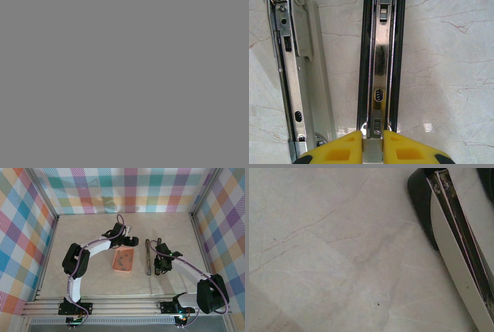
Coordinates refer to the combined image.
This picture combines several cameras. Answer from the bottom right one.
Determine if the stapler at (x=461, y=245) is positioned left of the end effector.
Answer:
no
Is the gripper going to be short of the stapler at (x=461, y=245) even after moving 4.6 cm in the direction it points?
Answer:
yes
